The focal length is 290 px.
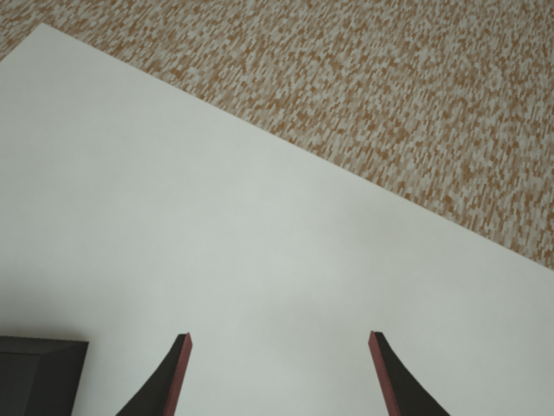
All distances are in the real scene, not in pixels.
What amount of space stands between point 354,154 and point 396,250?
1.036 meters

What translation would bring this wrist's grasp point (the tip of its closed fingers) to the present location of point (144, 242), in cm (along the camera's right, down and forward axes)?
(-12.6, -1.2, 17.5)

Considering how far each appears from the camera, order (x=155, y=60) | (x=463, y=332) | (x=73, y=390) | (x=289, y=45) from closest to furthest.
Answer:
(x=73, y=390) < (x=463, y=332) < (x=155, y=60) < (x=289, y=45)

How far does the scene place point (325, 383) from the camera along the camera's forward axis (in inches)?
9.90

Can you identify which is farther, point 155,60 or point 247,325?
point 155,60

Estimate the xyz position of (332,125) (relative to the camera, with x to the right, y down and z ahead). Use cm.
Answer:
(24.9, -36.8, 130.2)

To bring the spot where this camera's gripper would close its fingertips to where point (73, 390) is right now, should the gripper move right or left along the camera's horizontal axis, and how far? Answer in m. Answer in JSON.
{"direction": "left", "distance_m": 0.161}

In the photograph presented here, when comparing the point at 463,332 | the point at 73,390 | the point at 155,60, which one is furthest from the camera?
the point at 155,60

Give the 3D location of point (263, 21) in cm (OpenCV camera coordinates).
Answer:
(-6.6, -92.3, 144.7)

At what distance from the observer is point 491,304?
28.3cm

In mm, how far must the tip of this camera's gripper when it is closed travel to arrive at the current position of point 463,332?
257

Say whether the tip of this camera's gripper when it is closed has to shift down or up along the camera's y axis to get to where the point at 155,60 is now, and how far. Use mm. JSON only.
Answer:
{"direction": "up", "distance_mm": 714}

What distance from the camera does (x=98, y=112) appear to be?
310 mm

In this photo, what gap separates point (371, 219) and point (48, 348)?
0.946 ft

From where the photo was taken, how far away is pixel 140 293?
0.261 m

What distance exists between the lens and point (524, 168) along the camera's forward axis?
1316 mm

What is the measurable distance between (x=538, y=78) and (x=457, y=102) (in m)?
0.499

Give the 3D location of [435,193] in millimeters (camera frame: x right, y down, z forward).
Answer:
(675, -61, 1243)

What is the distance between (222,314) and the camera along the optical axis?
261 millimetres

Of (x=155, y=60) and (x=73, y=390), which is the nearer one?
(x=73, y=390)

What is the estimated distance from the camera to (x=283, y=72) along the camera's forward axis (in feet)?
4.479

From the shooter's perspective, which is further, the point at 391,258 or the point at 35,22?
the point at 35,22

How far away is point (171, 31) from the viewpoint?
138.2 centimetres

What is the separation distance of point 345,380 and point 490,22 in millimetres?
2061

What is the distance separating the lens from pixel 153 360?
0.807 ft

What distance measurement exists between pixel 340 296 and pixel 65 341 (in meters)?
0.237

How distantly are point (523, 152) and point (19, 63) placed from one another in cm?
174.5
